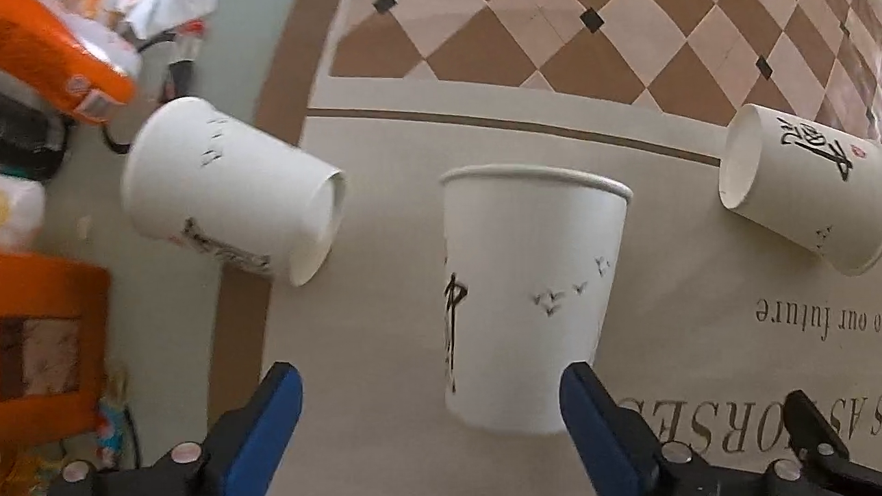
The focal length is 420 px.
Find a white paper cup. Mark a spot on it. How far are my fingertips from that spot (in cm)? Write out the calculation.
Where the fingertips would meet: pixel (427, 364), depth ≈ 13.1 cm
White paper cup: pixel (530, 236), depth ≈ 13.0 cm
Ahead = object depth − fingertip depth = 13.0 − 13.1 = -0.1 cm
Right of the fingertips ≈ 3.2 cm
Down from the fingertips ≈ -4.0 cm
Total distance = √(ahead² + right² + down²) = √((-0.1)² + 3.2² + (-4.0)²) = 5.1 cm
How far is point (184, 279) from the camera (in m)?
0.216
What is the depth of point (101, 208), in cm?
23.5
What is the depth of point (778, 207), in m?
0.138
